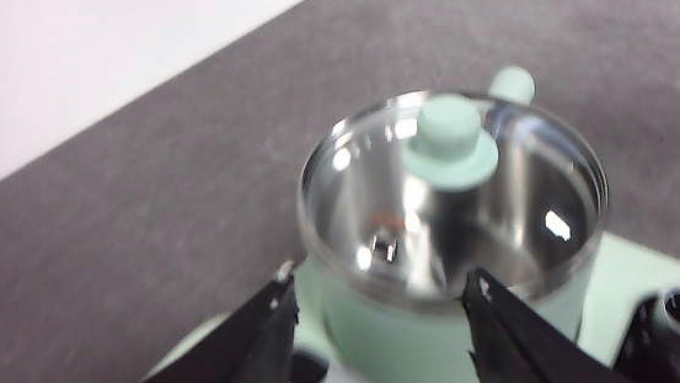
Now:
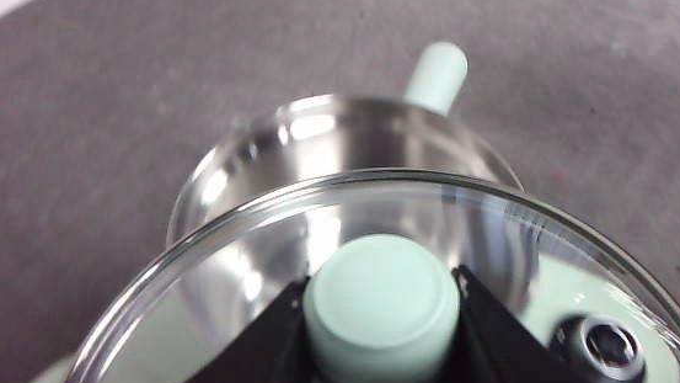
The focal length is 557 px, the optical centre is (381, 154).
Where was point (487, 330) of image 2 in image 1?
on the gripper
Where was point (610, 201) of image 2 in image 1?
out of view
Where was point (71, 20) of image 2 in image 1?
[200, 94]
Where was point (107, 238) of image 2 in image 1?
[233, 255]
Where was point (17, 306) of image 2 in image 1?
[163, 308]
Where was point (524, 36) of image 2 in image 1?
[589, 81]
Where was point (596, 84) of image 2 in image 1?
[663, 117]
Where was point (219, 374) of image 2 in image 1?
on the gripper
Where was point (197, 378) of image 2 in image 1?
on the gripper
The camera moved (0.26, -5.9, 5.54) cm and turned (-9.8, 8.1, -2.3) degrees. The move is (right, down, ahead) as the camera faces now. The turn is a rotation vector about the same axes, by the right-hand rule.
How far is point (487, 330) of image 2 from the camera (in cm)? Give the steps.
Match in image 1: it moves with the camera, so can't triangulate
Depth by eye ≈ 9.1 cm
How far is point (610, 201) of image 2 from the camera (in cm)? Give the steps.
Match in image 1: out of view, so can't triangulate
Depth by eye ≈ 43.0 cm
